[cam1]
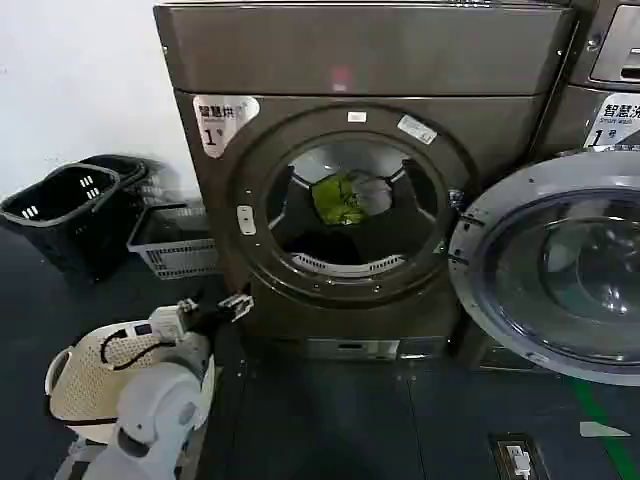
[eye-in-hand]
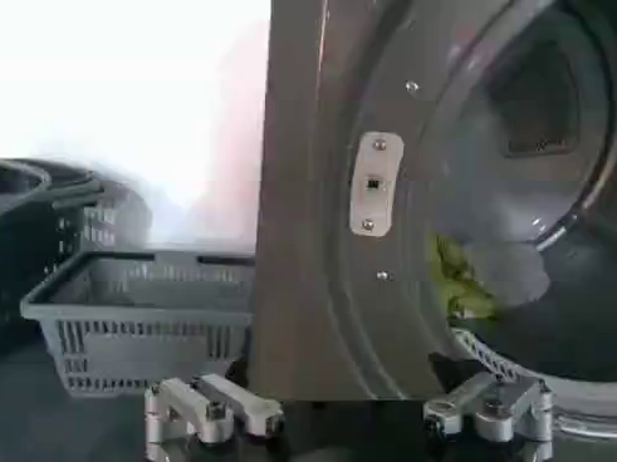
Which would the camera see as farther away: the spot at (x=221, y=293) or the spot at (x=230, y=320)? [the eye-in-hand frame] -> The spot at (x=221, y=293), I'd say.
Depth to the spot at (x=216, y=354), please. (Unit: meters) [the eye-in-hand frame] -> The camera is 0.397 meters from the spot at (x=216, y=354).
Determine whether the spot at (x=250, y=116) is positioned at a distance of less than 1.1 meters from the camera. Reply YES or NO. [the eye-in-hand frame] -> YES.
